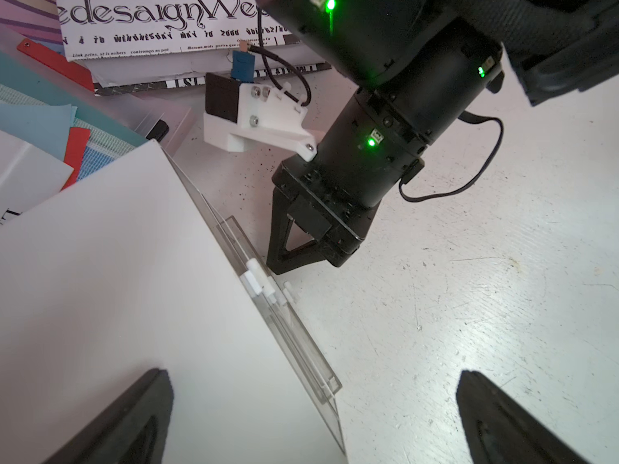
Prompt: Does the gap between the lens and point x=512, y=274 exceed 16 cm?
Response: Yes.

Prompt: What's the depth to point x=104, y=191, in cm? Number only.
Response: 13.0

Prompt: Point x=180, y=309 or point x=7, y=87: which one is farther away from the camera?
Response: point x=7, y=87

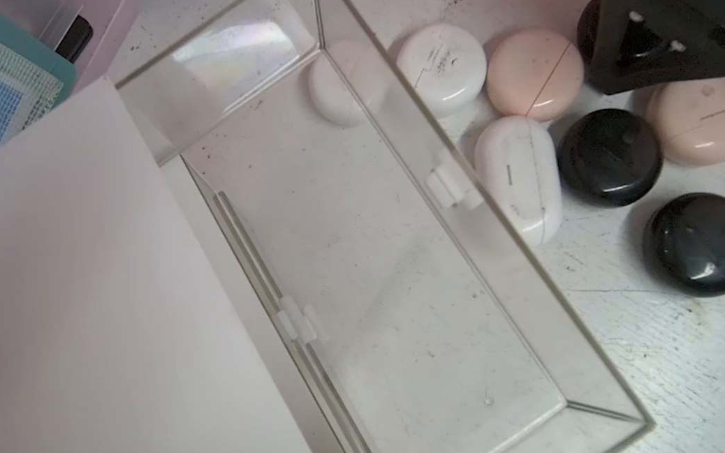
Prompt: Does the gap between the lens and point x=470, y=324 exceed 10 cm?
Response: Yes.

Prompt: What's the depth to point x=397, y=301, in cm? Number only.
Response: 25.9

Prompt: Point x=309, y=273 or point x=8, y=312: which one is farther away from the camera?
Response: point x=309, y=273

